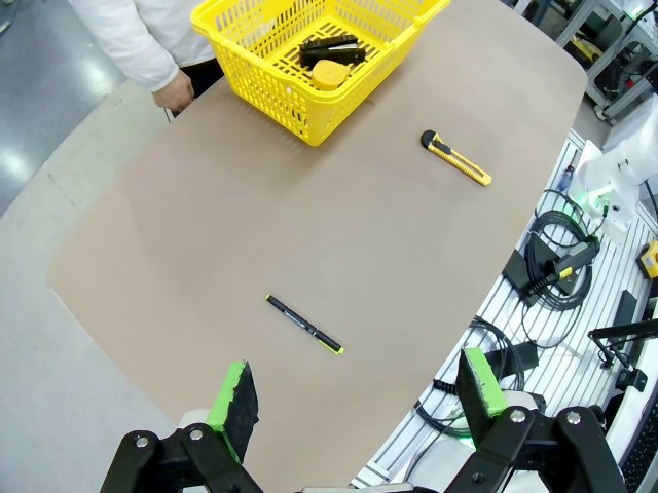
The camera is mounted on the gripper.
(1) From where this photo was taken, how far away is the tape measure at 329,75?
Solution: In camera coordinates, the tape measure at 329,75 has a depth of 22.6 inches.
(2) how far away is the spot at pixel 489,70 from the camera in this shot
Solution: The distance between the camera and the spot at pixel 489,70 comes out to 27.0 inches.
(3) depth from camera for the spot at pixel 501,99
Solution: The range from the camera to the spot at pixel 501,99 is 26.3 inches.
